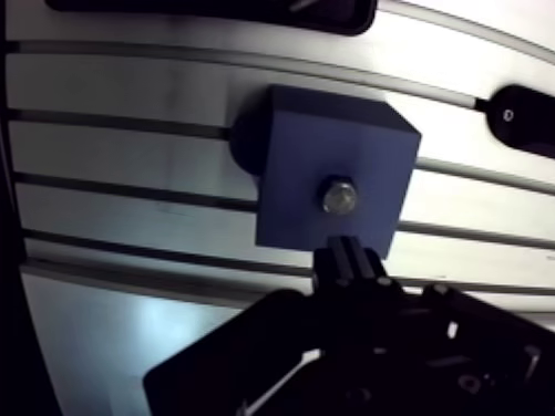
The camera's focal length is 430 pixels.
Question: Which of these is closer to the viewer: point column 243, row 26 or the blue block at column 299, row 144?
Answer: The blue block at column 299, row 144 is closest.

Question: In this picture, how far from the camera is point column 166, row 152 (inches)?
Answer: Depth: 11 inches.

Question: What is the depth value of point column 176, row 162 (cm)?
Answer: 28 centimetres from the camera.

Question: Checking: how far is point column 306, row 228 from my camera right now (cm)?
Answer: About 22 centimetres.

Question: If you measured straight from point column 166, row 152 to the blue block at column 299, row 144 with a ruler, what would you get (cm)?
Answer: Roughly 11 centimetres in a straight line.

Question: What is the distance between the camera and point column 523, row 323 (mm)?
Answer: I'd estimate 111 millimetres.

